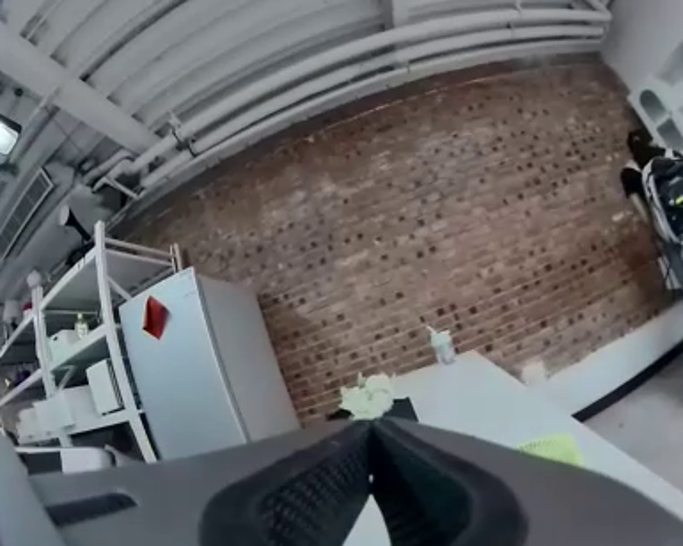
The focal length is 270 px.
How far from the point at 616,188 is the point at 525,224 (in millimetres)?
841

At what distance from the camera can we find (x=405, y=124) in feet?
5.395

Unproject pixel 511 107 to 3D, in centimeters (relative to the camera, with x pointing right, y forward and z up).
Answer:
(116.6, 150.8, 119.9)

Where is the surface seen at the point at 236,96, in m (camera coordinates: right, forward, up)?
(-0.647, 1.434, 1.057)

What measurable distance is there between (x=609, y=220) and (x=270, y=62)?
256.7cm

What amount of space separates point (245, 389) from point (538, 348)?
157.7 centimetres

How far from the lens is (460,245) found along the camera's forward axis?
1461 mm

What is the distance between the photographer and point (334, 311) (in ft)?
5.130

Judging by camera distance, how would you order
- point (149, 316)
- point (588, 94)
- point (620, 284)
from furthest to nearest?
point (588, 94) → point (620, 284) → point (149, 316)

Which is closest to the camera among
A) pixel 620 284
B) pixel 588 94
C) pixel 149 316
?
pixel 149 316

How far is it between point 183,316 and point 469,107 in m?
2.095

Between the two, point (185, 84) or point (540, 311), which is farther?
point (185, 84)

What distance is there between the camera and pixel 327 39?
157.7 cm

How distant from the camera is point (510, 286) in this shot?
1365 mm

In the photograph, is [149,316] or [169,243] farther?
[169,243]

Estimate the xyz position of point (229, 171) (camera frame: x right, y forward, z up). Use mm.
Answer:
(-829, 1877, 748)

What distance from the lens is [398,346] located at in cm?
145.7

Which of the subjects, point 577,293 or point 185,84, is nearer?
point 577,293

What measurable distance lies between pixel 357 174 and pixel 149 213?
5.666 ft

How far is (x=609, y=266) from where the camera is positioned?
122.5 cm

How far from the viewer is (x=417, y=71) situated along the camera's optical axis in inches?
63.90

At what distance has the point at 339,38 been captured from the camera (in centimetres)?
157.8

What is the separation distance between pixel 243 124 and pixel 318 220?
2.680ft
